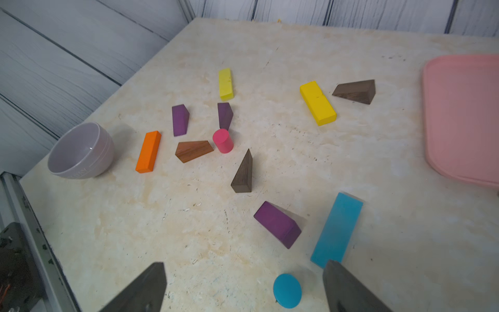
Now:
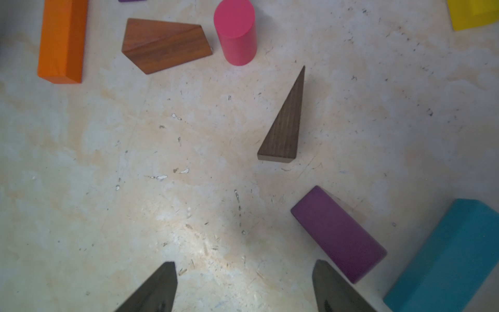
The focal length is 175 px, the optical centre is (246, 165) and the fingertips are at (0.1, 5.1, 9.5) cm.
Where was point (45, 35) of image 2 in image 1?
[142, 153]
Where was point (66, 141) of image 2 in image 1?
[140, 199]
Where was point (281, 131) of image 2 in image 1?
[240, 173]
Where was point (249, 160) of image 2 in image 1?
[231, 194]
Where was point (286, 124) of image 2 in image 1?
[242, 170]
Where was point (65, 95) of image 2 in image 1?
[143, 178]
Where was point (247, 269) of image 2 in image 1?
[231, 253]
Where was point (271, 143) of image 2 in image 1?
[236, 179]
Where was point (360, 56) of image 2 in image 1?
[280, 141]
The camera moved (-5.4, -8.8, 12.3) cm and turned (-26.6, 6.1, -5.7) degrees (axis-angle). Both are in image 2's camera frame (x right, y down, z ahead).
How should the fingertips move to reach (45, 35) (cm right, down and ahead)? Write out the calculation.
Same point in image 1: (142, 153)
Lens distortion: small
With the camera's turn undone = (142, 153) rotated by (26.6, -6.1, 5.7) degrees = (99, 41)
Disparity in x = 99 − 45 = 54 px
Pixels from centre = 99 − 246 = -147 px
Depth = (focal length × move right − pixels from centre × move ahead) / disparity = (175 × (-5.4) − (-147) × 12.3) / 54 = (-945 − (-1808.1)) / 54 = 863.1 / 54 = 16.0 cm
Right of the camera ≈ -18.3 cm
Down from the camera ≈ -11.2 cm
Offset = (right, down, depth) − fingertips = (-18.3, -11.2, 16.0) − (0.1, 5.1, 9.5) = (-18.4, -16.3, 6.5) cm
Between the fingers? no
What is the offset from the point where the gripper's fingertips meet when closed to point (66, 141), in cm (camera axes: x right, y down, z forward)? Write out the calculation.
Same point in image 1: (140, 199)
Lens distortion: small
With the camera's turn undone = (140, 199) rotated by (26.6, -6.1, 5.7) degrees = (109, 102)
Disparity in x = 109 − 66 = 43 px
Pixels from centre = 109 − 246 = -137 px
Depth = (focal length × move right − pixels from centre × move ahead) / disparity = (175 × (-5.4) − (-137) × 12.3) / 43 = (-945 − (-1685.1)) / 43 = 740.1 / 43 = 17.2 cm
Right of the camera ≈ -17.8 cm
Down from the camera ≈ -2.2 cm
Offset = (right, down, depth) − fingertips = (-17.8, -2.2, 17.2) − (0.1, 5.1, 9.5) = (-17.9, -7.3, 7.7) cm
Between the fingers? no
